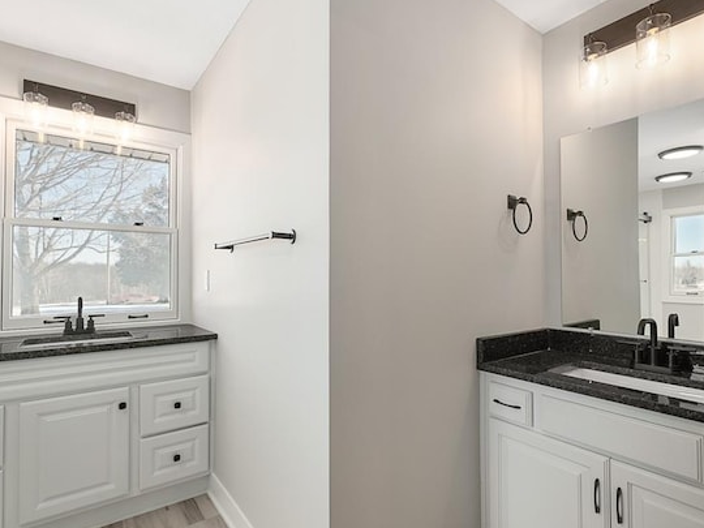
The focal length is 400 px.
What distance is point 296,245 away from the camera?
1.50m

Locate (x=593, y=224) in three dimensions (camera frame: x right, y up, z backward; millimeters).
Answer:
(1225, 199, -2101)

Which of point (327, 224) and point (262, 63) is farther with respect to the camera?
point (262, 63)

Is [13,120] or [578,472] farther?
[13,120]

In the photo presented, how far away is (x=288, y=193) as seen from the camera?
1.56m

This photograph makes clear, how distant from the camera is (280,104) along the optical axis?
1625 millimetres

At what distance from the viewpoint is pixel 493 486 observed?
178 centimetres

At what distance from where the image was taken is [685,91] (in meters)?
1.78

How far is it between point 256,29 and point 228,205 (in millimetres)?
859

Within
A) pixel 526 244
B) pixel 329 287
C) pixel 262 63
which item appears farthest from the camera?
pixel 526 244

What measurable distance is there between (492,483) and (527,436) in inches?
12.1

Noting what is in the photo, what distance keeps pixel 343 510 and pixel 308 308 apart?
69 cm

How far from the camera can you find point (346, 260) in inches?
53.8

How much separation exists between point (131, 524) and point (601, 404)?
2.30 meters

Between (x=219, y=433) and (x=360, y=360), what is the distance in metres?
1.31

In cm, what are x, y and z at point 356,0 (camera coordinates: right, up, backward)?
(1, 93, -141)

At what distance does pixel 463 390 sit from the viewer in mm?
1771

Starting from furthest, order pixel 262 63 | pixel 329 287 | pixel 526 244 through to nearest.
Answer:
pixel 526 244 → pixel 262 63 → pixel 329 287

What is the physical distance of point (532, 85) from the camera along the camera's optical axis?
2189mm

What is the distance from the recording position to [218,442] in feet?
7.41

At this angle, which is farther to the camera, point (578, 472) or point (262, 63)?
point (262, 63)

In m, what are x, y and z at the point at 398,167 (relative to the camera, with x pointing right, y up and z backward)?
(0.17, 0.37, -1.53)

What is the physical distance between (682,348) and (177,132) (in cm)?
306
